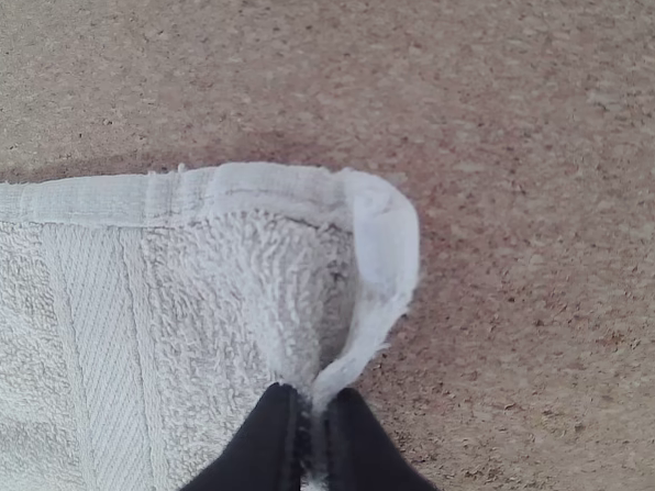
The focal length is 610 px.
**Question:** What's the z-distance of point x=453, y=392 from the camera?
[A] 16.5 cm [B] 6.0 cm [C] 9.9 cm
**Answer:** C

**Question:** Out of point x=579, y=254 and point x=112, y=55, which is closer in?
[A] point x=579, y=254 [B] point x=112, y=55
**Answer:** A

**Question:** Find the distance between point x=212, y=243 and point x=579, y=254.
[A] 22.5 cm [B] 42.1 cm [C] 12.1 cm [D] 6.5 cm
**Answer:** D

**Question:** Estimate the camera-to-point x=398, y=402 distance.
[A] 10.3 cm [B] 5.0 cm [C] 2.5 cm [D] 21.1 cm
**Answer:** A

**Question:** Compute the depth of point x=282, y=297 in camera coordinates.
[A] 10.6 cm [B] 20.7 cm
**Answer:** A

